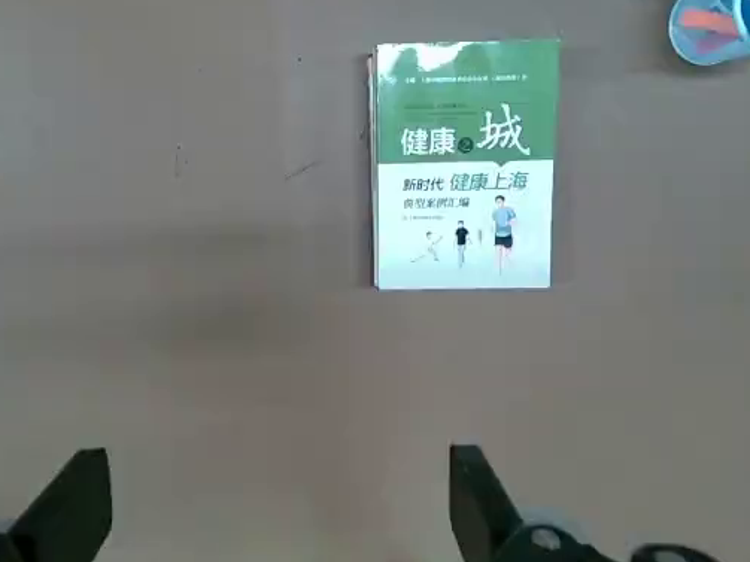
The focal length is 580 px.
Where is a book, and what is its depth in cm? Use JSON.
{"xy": [461, 117], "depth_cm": 55.6}
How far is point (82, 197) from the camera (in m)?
0.622
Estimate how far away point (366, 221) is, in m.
0.617
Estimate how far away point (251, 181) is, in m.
0.614
